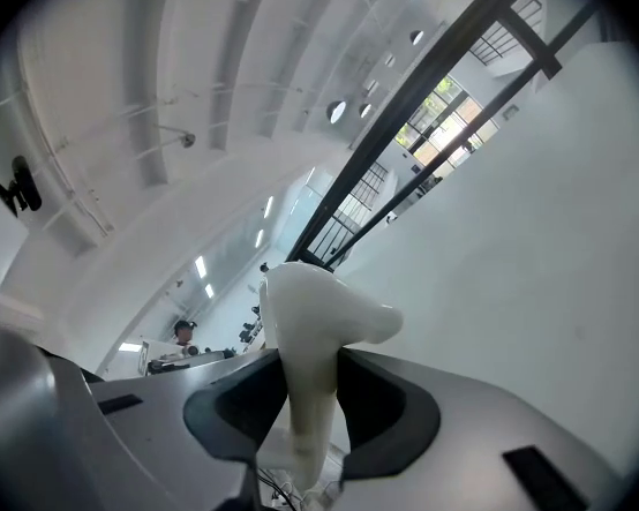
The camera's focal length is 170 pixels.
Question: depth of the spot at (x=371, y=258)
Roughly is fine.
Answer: approx. 0.61 metres

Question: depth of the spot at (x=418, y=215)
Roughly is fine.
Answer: approx. 0.51 metres

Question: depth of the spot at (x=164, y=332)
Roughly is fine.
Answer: approx. 4.88 metres

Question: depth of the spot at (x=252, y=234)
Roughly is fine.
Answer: approx. 7.17 metres

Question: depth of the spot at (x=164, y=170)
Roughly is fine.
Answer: approx. 2.37 metres

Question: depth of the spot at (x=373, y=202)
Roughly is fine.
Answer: approx. 5.72 metres

